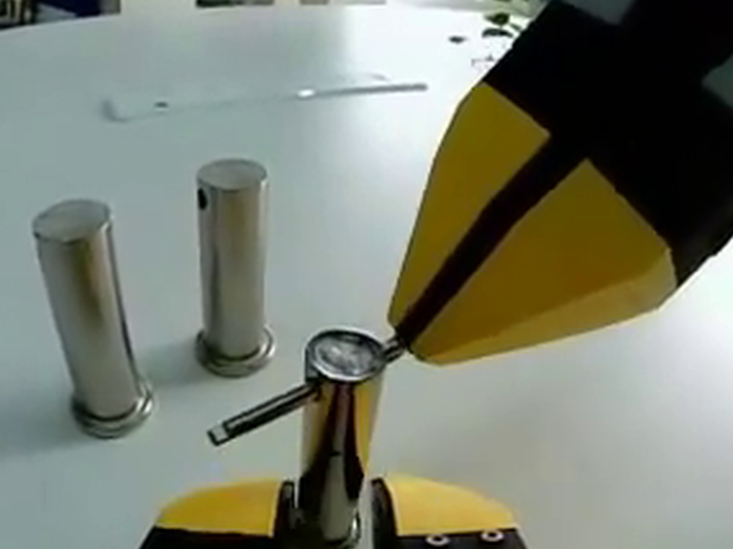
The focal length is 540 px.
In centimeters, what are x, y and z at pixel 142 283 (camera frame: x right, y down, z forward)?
(-8.7, 0.4, 19.9)

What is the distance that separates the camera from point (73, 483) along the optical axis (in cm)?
12.2

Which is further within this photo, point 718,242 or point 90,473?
point 90,473

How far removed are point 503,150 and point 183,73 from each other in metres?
0.464

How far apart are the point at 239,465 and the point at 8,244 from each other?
157 millimetres

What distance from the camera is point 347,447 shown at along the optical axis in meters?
0.100

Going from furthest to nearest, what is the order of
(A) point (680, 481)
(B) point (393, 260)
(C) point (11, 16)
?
(C) point (11, 16)
(B) point (393, 260)
(A) point (680, 481)

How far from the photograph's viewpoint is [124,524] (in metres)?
0.116

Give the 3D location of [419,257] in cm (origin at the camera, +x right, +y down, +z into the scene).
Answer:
(0.9, -0.3, 9.7)

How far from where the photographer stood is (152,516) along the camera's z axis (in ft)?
0.395

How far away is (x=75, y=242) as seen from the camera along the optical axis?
0.352ft

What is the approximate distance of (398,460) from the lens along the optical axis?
14.8 cm

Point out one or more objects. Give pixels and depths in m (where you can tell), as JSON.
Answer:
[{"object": "thin cotter pin", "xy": [255, 414]}, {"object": "upright metal pin", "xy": [334, 429], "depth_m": 0.096}]

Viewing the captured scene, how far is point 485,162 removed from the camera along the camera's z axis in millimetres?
91

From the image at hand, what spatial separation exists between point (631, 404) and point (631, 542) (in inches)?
2.35

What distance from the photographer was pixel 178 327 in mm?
181

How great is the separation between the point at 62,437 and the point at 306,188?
18.8 cm

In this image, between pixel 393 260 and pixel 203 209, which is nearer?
pixel 203 209
